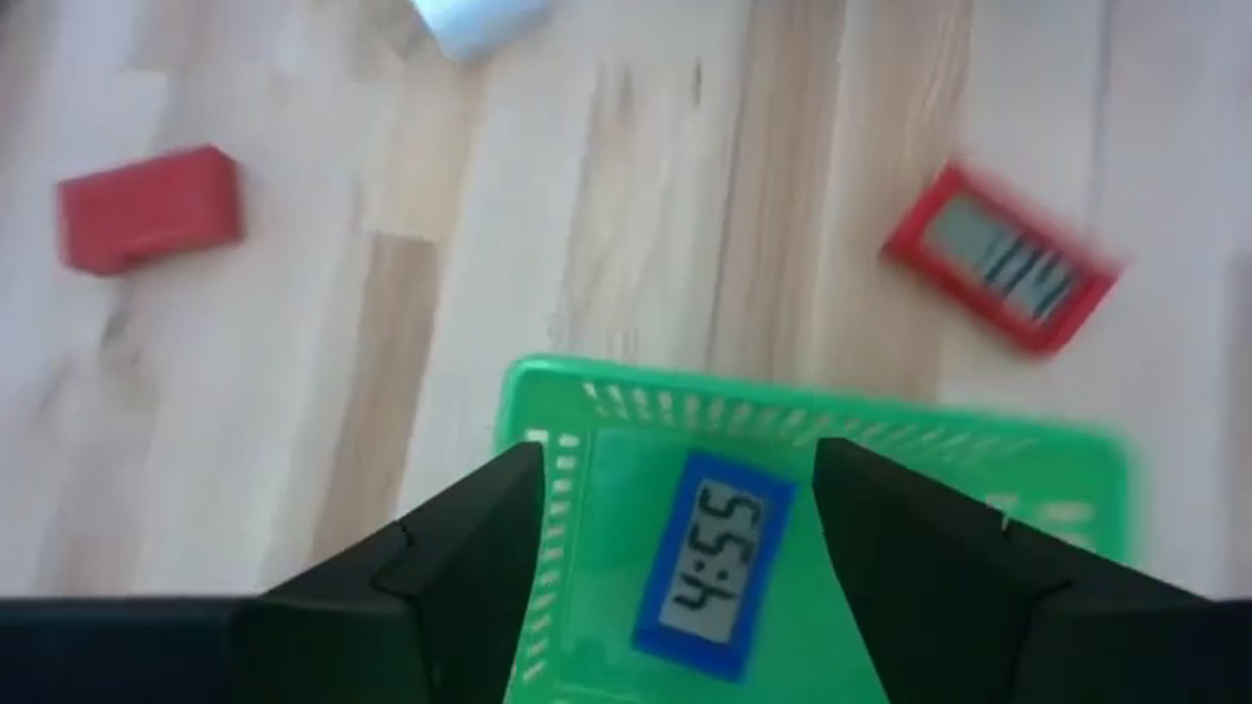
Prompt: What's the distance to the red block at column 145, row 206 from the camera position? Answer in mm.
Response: 238 millimetres

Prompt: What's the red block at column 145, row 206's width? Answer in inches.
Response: 1.5 inches

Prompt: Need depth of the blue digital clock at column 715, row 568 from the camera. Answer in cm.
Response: 20.9 centimetres

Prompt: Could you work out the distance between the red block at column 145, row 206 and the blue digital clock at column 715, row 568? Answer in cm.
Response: 24.9 centimetres

